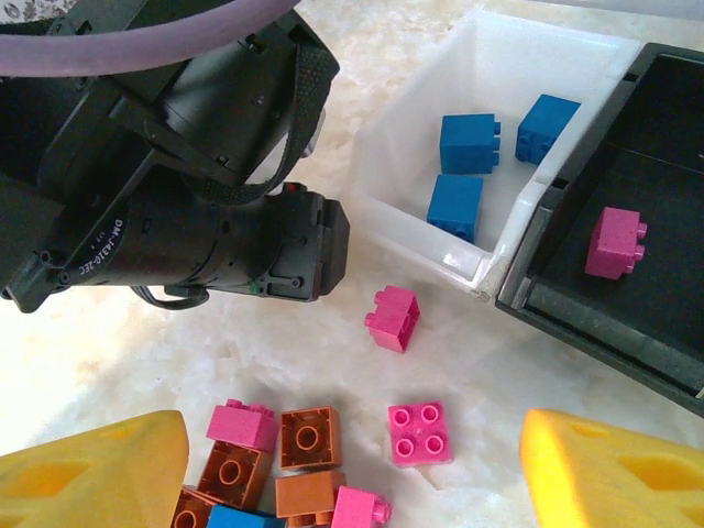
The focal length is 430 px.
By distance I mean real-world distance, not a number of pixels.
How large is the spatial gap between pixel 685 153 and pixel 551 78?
0.335ft

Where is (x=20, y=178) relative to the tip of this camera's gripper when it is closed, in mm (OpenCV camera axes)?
(-85, -58, 15)

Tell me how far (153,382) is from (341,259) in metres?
0.169

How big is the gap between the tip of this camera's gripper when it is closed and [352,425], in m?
0.186

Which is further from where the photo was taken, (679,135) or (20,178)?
(679,135)

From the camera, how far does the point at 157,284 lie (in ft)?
0.576

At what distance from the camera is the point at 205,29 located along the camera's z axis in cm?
9.6

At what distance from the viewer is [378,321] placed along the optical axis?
264 millimetres

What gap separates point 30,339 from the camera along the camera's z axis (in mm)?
361

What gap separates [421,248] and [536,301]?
75mm

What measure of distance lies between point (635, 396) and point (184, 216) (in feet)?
0.830

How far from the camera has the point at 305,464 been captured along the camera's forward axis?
240mm

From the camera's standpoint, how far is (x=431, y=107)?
0.322 m

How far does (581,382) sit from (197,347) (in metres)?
0.259

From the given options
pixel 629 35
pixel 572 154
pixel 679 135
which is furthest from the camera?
pixel 629 35

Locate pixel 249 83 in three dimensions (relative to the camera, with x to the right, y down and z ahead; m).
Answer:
(-0.032, -0.058, 0.134)

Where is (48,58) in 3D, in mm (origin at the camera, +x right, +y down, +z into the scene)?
(-59, -41, 84)

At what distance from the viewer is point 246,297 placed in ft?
1.091

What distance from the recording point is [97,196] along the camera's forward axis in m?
0.136

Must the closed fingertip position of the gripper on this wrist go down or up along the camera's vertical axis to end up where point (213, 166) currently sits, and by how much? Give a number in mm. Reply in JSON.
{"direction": "up", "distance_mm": 69}

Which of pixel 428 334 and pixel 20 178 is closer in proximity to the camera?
pixel 20 178

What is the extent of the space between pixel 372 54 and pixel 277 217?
0.292 meters

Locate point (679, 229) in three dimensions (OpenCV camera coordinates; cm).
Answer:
(21.3, -2.6, 27.9)

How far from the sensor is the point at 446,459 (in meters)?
0.230

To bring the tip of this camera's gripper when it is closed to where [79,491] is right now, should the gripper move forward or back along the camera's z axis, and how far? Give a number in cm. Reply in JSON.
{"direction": "back", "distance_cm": 3.3}

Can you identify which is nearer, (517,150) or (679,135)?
(679,135)

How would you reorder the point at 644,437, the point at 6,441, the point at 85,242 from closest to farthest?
the point at 644,437
the point at 85,242
the point at 6,441
